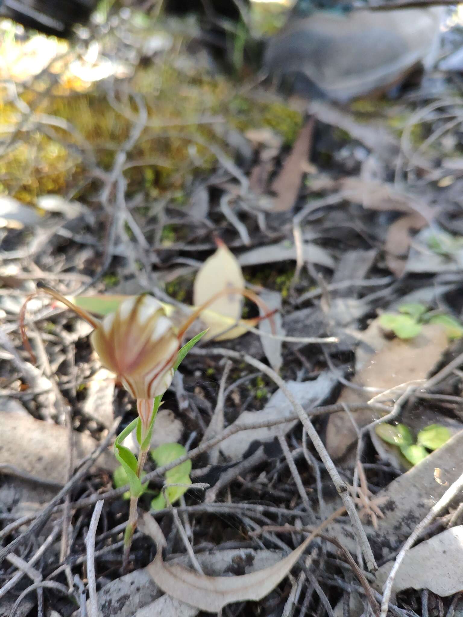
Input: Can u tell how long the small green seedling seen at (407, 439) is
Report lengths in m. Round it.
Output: 0.03 m
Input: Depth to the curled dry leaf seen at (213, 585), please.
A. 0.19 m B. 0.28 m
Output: A.
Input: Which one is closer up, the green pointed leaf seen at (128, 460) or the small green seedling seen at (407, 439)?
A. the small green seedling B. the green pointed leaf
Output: B.
